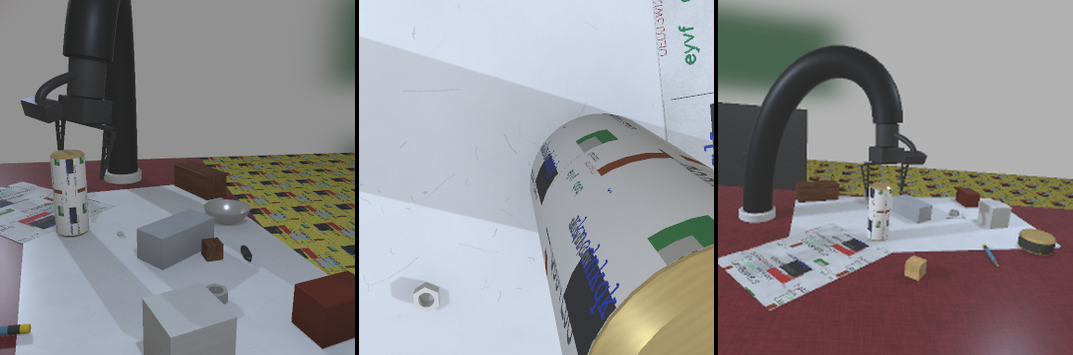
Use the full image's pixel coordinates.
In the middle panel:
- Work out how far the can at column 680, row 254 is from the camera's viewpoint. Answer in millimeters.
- 73 mm
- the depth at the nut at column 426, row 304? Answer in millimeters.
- 209 mm
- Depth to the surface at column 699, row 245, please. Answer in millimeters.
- 73 mm
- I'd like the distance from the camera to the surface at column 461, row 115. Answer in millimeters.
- 194 mm
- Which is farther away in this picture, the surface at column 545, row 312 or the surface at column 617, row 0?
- The surface at column 545, row 312
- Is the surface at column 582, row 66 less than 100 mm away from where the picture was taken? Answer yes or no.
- No
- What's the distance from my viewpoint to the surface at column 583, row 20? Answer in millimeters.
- 188 mm
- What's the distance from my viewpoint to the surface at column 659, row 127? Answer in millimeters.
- 200 mm
